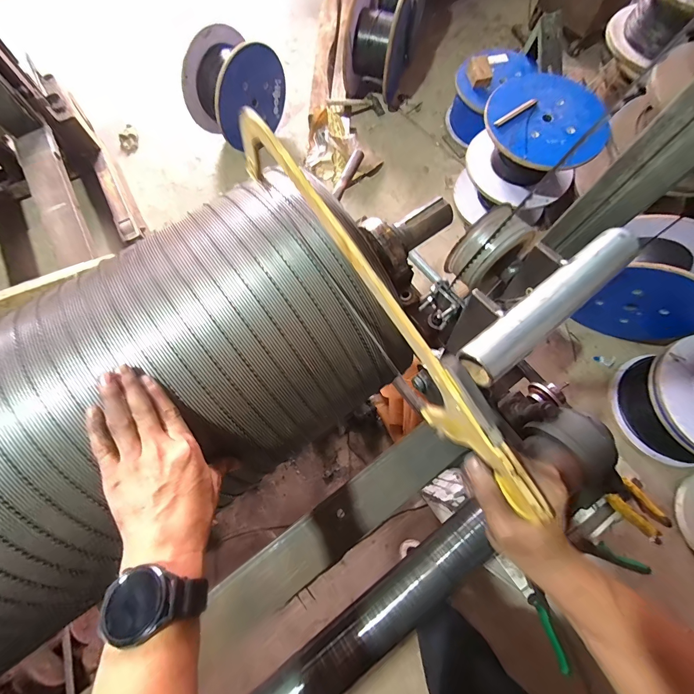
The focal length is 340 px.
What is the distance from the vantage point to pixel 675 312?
1127mm

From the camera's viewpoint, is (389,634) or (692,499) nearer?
(389,634)

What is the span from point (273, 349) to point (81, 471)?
1.194 ft

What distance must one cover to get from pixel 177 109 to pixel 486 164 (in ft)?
4.939

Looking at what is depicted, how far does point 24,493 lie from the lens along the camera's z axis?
0.320 metres

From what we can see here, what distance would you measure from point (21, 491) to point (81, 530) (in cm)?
6.7

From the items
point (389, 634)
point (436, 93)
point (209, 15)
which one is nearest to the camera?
point (389, 634)

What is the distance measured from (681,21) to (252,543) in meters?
2.166

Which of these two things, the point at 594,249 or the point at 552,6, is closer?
the point at 594,249

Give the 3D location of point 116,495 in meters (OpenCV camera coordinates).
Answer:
(-0.197, 0.127, 0.288)

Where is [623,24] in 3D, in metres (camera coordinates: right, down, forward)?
(1.001, -1.170, 1.222)

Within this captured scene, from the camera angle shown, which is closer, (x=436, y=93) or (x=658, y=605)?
(x=658, y=605)

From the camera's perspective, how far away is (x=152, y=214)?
1.543 meters

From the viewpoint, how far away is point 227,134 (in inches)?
57.90

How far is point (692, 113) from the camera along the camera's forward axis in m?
0.233

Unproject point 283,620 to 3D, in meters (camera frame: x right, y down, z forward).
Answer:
(-0.195, 0.835, 1.029)

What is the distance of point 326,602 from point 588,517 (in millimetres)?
863

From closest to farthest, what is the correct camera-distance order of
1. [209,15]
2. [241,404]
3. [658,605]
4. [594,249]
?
[594,249] → [241,404] → [658,605] → [209,15]

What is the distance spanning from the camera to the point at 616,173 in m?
0.292

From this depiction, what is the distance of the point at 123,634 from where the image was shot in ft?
0.721

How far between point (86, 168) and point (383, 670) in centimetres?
222.3

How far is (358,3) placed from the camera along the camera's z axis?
1456 mm

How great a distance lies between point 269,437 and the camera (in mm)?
709
